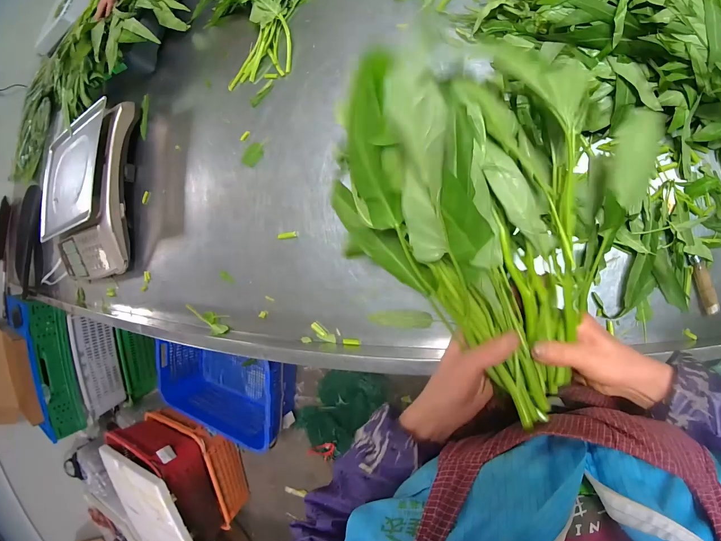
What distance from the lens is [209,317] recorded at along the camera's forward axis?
0.530m

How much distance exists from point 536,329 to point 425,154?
6.77 inches

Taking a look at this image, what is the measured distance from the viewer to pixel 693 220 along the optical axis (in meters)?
0.306

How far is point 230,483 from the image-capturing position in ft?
4.222

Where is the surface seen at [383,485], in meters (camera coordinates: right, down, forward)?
(0.010, 0.188, 0.265)

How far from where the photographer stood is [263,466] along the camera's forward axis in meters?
1.395

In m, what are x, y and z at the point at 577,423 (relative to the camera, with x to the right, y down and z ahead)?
(0.167, 0.128, 0.220)

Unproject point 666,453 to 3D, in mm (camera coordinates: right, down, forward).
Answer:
(205, 137, 148)

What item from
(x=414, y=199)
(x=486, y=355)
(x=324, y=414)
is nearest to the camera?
(x=414, y=199)

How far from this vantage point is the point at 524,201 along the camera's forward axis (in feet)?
0.737

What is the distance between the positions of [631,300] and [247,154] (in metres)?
0.577

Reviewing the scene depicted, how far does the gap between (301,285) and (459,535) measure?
0.374 metres

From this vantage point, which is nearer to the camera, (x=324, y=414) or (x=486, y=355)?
(x=486, y=355)

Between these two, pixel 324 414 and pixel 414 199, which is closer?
pixel 414 199

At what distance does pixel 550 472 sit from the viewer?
0.595ft

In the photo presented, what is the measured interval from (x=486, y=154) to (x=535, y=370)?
0.177 metres

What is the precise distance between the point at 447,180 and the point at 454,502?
8.61 inches

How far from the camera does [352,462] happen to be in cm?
28.7

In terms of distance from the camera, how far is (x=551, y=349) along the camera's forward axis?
0.793ft

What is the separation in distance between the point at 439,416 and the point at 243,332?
1.132 feet

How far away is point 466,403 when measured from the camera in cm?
27.3

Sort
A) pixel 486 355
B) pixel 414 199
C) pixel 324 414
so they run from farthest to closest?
pixel 324 414 → pixel 486 355 → pixel 414 199
